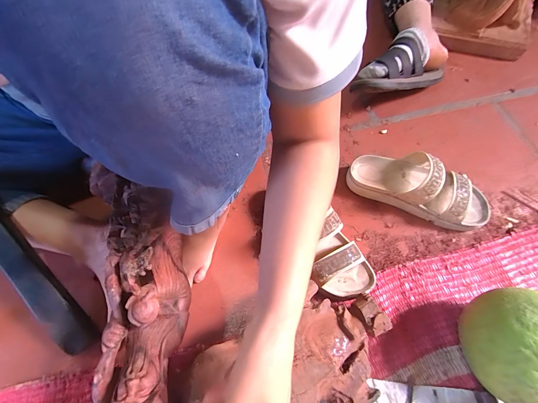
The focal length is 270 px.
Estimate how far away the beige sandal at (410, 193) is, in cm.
46.0
